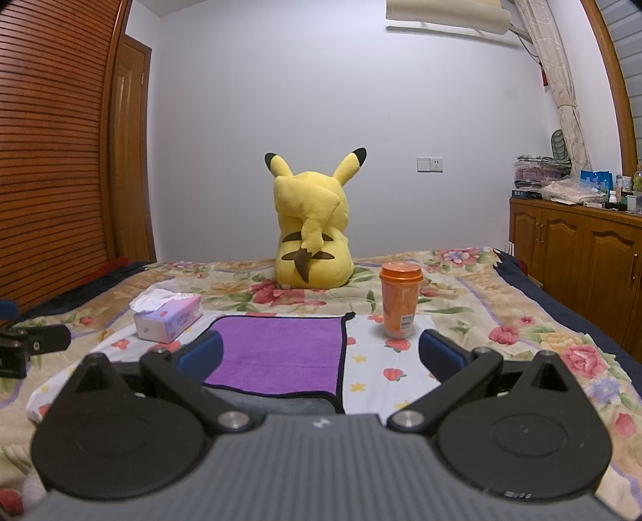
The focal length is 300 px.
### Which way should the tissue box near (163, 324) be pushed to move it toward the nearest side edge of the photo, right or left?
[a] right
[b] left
b

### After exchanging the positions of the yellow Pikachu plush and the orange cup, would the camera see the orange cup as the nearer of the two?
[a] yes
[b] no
b

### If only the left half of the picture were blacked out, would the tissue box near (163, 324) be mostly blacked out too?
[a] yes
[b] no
a

